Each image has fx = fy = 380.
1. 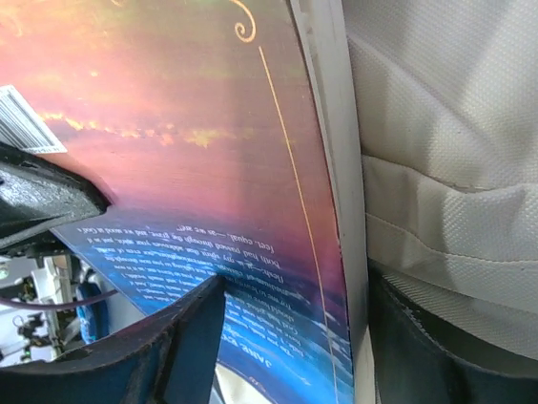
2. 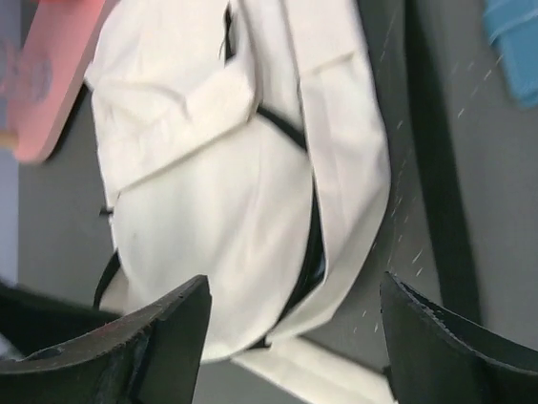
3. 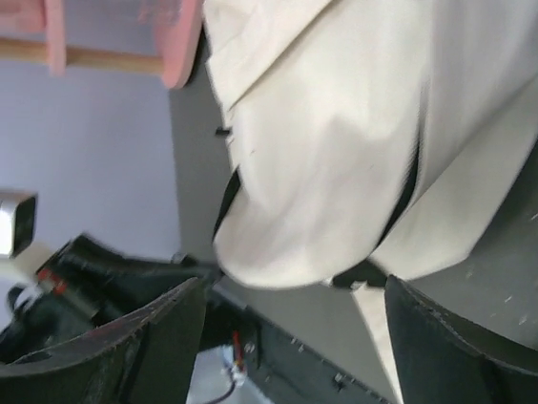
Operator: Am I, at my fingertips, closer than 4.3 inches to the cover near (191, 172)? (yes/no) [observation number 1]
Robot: yes
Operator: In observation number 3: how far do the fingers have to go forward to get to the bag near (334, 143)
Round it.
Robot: In the gripper's forward direction, the gap from the tips to the bag near (334, 143) measures 4 inches.
